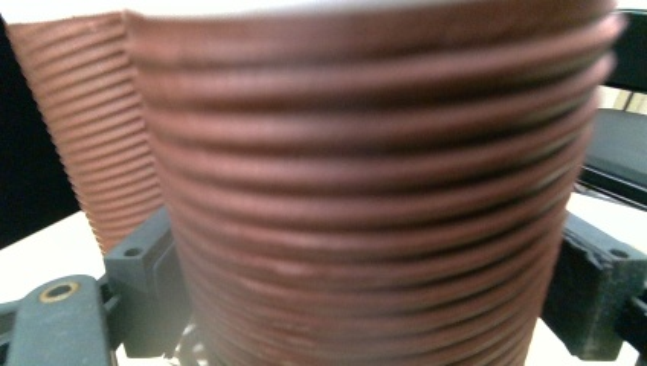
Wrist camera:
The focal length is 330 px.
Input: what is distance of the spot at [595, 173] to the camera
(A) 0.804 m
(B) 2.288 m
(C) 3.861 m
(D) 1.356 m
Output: A
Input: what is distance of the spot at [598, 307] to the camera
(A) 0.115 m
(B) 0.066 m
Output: B
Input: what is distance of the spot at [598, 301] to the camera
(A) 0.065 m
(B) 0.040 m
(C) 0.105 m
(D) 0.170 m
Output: A
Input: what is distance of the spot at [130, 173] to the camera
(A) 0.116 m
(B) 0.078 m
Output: A
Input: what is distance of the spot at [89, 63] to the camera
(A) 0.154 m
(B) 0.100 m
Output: B
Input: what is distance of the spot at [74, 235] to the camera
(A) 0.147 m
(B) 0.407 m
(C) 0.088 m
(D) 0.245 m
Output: B
